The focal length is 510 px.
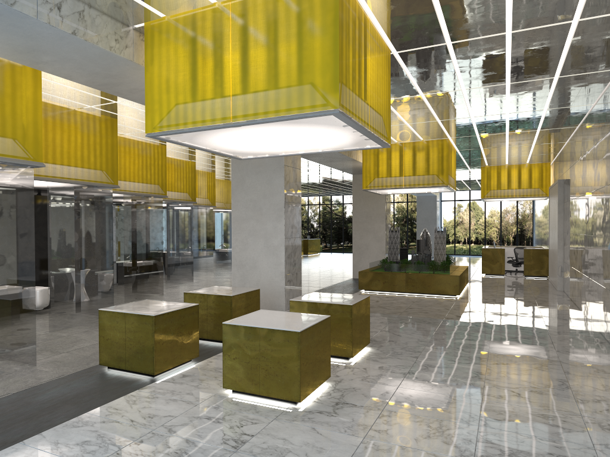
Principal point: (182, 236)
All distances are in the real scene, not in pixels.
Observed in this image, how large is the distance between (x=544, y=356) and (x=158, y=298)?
1209 cm

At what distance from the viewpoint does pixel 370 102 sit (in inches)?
314

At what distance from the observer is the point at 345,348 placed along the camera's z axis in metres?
10.0

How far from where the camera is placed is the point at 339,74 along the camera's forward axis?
649 cm

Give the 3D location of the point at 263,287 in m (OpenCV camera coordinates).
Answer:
(2.28, 1.43, 14.26)

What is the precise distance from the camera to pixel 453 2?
289 inches

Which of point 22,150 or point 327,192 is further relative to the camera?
point 327,192

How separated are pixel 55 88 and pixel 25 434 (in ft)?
26.0

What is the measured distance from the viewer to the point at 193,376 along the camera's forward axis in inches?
357

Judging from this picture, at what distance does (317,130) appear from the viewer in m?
7.79

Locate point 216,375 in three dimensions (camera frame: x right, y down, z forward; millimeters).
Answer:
(624, 2512, 9181)

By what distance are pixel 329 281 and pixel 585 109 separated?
42.5 ft

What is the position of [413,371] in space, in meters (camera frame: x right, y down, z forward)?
(4.26, 2.49, 9.34)

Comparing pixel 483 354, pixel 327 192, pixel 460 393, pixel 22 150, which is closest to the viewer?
pixel 460 393

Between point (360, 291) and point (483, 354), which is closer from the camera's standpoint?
point (483, 354)

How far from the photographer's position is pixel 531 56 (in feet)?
31.8

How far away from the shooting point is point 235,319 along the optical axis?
838cm

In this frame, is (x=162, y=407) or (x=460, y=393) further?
(x=460, y=393)

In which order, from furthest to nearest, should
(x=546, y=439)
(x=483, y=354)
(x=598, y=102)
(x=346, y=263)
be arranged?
(x=346, y=263) → (x=598, y=102) → (x=483, y=354) → (x=546, y=439)

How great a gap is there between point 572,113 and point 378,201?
1127 centimetres

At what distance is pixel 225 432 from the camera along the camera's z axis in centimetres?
660

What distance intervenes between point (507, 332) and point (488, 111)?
6.15 meters

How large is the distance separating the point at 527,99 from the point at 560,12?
6.13m
